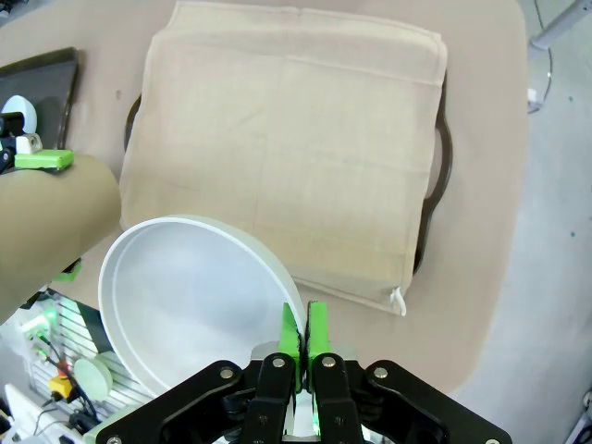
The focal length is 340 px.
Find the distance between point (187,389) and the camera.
8.7 cm
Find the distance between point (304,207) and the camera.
40.1 cm
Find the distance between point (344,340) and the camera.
42.2 cm
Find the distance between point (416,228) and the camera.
37.5 cm
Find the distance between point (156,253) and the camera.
16.3 cm
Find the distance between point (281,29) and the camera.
37.3 cm
